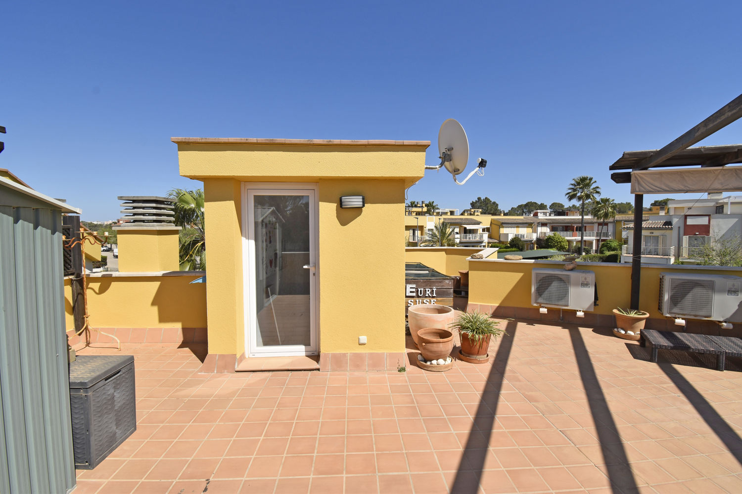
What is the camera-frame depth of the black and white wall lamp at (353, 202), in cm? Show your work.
Opposite edges: (340, 202), (364, 201)
True span across the line of sight ~ 28.8 cm
Apparent span = sqrt((364 - 340)**2 + (202 - 201)**2) = 24 px
Focal length ~ 330 px
Depth = focal length * true span / apparent span = 330 * 28.8 / 24 = 396.0 cm
